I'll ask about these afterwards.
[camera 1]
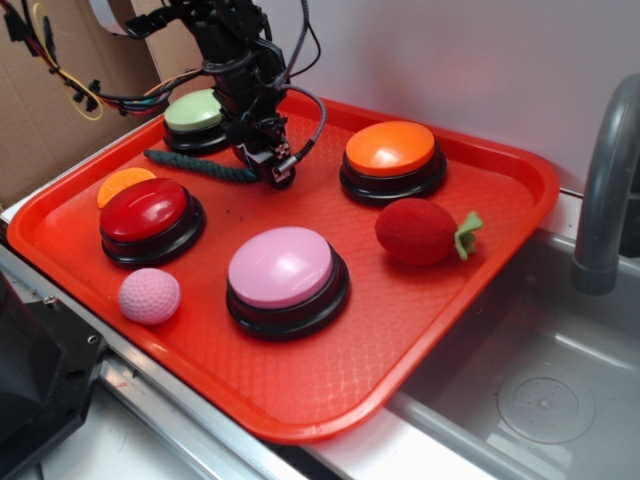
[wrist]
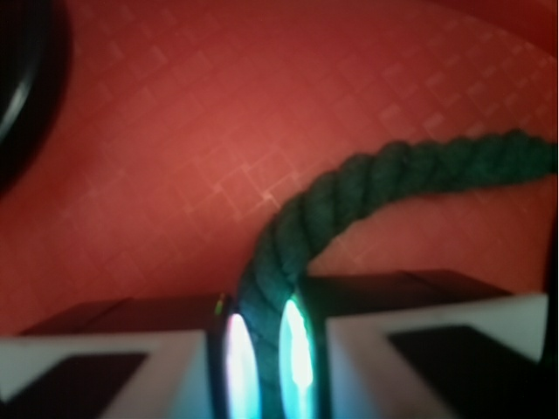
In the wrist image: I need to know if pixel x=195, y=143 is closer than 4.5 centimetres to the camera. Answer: no
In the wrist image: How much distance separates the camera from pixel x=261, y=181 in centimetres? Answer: 6.6
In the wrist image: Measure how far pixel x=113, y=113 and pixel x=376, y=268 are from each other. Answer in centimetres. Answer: 7.1
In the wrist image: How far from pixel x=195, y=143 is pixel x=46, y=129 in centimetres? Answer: 3.7
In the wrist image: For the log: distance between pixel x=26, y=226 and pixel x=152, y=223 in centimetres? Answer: 3.1
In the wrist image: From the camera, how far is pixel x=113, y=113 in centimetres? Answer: 6.7
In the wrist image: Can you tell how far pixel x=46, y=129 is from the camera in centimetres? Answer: 6.6
